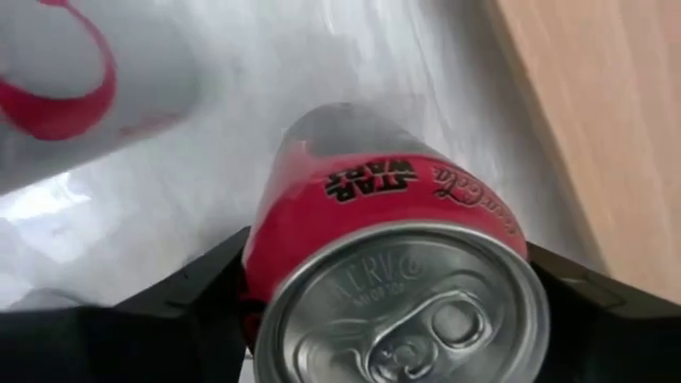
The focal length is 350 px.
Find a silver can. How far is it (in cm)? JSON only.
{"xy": [412, 304], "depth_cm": 6.3}
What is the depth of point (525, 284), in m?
0.067
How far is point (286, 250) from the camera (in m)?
0.063
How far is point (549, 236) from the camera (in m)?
0.215
